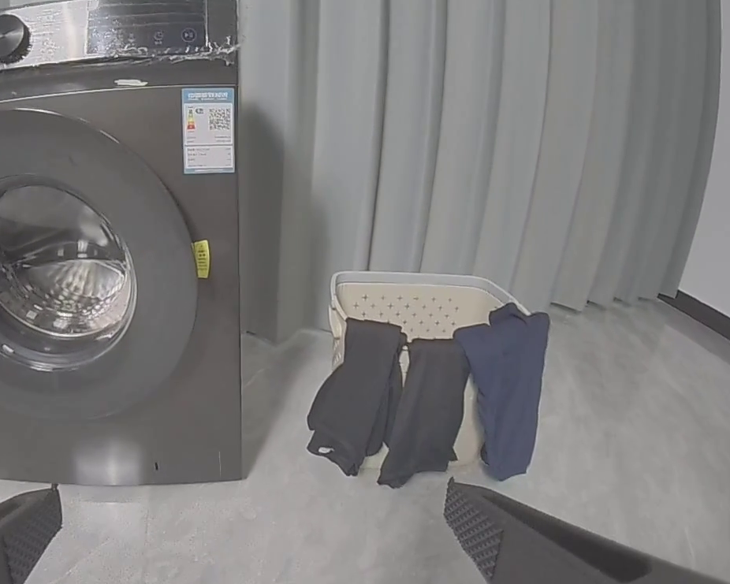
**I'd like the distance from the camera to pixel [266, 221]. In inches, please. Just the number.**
42.4

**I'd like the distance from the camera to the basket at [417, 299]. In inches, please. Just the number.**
38.0

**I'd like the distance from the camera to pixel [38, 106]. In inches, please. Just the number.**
14.6

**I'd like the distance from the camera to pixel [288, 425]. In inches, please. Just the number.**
36.7

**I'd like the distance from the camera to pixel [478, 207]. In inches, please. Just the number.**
51.3

